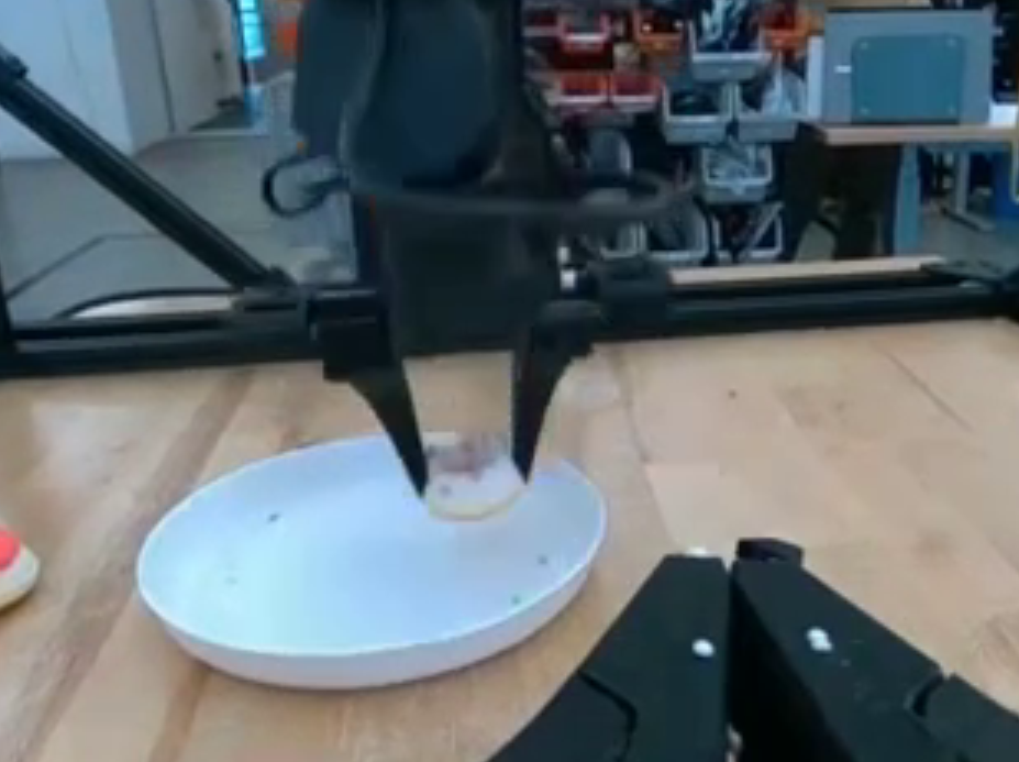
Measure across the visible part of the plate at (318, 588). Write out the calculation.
Real span ≈ 18.4 cm
Edge pixels: (140, 562), (588, 562)
Span in pixels = 588 - 140 = 448 px
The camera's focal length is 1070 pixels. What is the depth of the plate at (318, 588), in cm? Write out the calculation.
Distance = focal length · real span / span in pixels = 1070 · 18.4 / 448 = 43.9 cm
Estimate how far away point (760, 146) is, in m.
2.300
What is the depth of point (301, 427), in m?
0.626
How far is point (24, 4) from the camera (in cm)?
449.4
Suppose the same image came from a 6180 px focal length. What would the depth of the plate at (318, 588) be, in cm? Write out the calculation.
Distance = focal length · real span / span in pixels = 6180 · 18.4 / 448 = 253.8 cm
